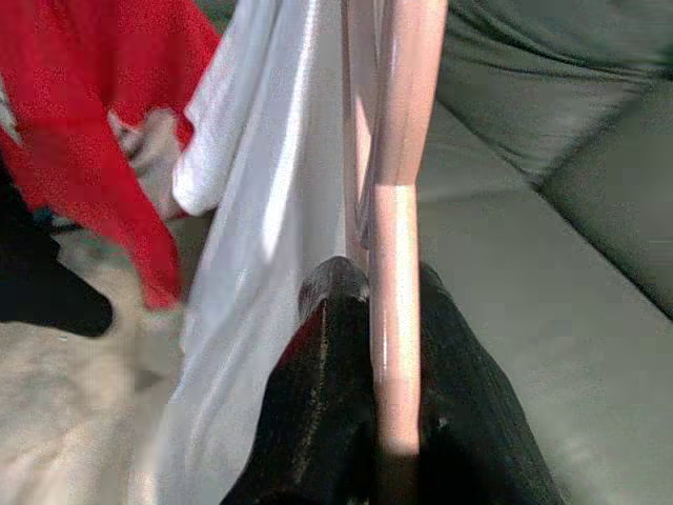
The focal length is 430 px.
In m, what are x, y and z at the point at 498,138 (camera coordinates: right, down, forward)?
(0.314, -0.214, 0.836)

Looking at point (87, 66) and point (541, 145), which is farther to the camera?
point (541, 145)

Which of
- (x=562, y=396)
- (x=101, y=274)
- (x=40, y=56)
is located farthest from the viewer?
(x=101, y=274)

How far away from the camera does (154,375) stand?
0.825 metres

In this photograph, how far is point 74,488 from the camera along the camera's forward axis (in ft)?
2.219

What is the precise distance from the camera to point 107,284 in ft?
3.042

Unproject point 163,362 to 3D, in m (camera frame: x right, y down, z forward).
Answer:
(-0.346, 0.227, 0.843)

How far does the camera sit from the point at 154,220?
0.536m

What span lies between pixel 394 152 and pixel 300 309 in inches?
1.86

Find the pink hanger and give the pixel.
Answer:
[399, 210]

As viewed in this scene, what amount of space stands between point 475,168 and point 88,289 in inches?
30.09

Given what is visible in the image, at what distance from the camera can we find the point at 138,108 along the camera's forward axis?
1.413 feet

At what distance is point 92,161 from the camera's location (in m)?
0.456

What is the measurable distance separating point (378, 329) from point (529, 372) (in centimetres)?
51.7

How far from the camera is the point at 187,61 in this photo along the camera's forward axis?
394 mm

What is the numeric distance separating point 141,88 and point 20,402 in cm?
65.6

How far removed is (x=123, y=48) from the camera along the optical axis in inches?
15.37

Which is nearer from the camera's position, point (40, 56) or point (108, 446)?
point (40, 56)
